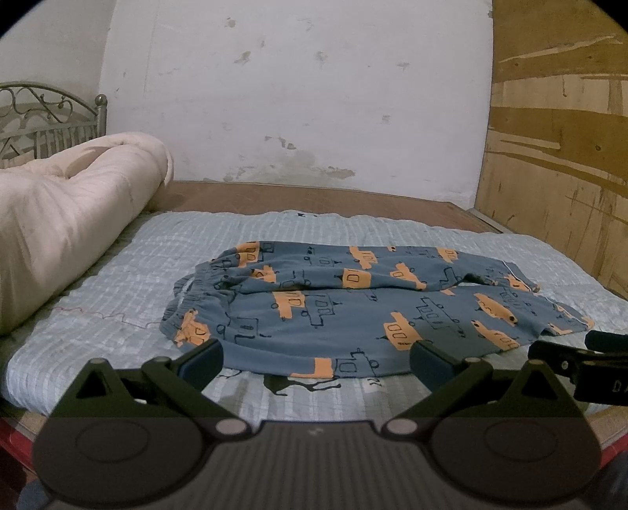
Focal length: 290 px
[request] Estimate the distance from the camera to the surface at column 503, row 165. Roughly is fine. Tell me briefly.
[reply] 119 cm or so.
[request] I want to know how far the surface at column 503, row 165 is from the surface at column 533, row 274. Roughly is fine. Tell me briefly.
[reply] It comes to 97 cm.
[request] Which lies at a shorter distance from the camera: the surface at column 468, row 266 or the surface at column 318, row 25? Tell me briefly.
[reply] The surface at column 468, row 266 is nearer the lens.
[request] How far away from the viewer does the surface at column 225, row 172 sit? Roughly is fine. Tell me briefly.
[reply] It's about 146 cm away.
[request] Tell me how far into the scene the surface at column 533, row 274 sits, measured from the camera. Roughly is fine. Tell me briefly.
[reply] The surface at column 533, row 274 sits about 54 cm away.
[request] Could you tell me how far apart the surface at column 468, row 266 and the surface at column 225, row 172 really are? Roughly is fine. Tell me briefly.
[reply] The distance is about 134 cm.
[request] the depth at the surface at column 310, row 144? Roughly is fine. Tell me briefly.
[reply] It's about 140 cm away.
